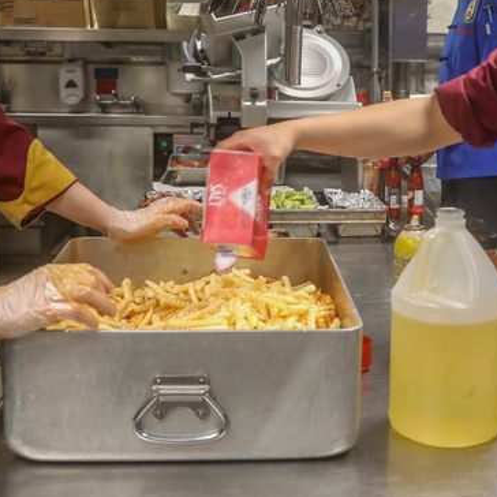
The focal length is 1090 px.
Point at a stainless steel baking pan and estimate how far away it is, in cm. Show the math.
Location: (187, 372)
Endpoints: (4, 388), (359, 358)
Span in the image = √((359 − 4)² + (388 − 358)²) = 356 px
Physical span ≈ 44.0 cm
Depth = focal length × physical span ÷ span in the image = 1090 × 44.0 ÷ 356 = 134.7 cm
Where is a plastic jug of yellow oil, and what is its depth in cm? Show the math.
Location: (447, 340)
Endpoints: (444, 444), (449, 209)
Span in the image = √((449 − 444)² + (444 − 209)²) = 235 px
Physical span ≈ 30.9 cm
Depth = focal length × physical span ÷ span in the image = 1090 × 30.9 ÷ 235 = 143.3 cm
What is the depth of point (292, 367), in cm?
133.3
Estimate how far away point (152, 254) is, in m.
1.751
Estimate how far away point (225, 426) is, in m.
1.353
